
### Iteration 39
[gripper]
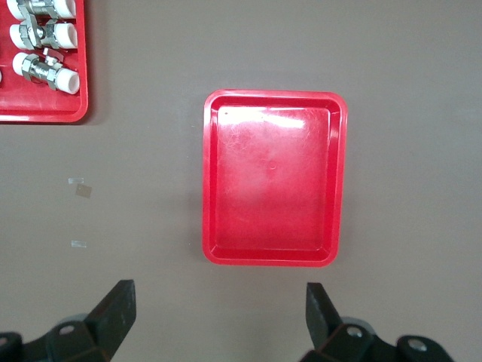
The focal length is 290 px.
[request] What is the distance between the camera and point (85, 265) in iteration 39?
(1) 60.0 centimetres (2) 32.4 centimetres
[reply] 1
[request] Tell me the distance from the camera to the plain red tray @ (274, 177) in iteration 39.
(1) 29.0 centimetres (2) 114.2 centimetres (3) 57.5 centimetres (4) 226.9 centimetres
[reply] 3

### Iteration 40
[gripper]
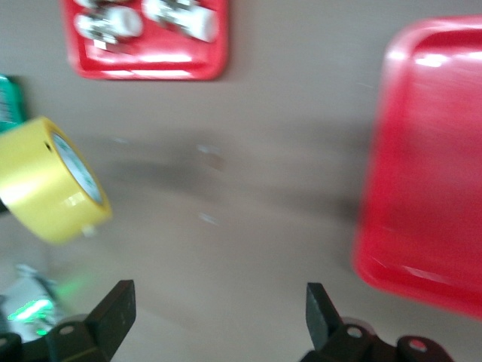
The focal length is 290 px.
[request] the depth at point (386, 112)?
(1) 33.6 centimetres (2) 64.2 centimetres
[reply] 1
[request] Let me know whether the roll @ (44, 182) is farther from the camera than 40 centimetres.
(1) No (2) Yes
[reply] 1
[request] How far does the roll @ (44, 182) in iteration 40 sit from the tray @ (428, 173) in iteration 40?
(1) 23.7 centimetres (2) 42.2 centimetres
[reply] 2
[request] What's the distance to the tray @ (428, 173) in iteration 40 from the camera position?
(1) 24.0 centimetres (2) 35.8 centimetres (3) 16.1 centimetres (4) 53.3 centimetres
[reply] 2

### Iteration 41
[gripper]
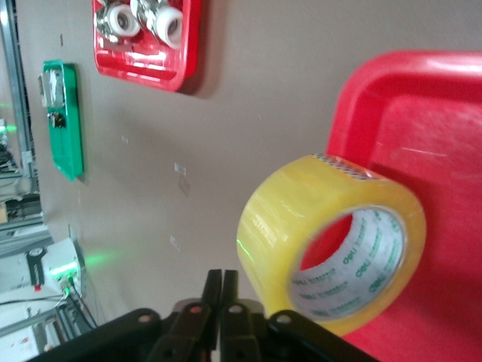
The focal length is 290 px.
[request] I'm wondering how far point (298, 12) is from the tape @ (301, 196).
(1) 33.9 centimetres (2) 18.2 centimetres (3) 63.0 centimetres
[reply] 2
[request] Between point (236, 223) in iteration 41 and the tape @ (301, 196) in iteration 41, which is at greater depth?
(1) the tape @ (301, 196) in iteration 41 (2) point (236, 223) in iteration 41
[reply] 2
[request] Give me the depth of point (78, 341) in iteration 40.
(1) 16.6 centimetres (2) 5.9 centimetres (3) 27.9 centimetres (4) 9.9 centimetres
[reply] 4
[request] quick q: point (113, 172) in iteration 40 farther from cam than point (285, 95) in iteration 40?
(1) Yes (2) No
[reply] 1
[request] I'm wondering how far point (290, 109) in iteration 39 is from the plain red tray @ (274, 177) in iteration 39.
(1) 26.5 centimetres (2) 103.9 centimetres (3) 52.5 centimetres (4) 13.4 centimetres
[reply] 4
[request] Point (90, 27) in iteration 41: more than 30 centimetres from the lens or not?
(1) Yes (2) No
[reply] 1
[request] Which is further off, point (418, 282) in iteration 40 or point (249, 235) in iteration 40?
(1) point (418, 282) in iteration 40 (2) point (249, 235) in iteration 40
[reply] 2
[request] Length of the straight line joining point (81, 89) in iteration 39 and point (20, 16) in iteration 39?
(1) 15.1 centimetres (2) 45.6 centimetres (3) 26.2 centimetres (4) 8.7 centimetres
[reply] 1
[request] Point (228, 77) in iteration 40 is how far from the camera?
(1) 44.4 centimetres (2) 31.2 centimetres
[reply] 1
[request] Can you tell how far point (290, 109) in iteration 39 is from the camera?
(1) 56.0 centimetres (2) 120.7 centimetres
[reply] 1
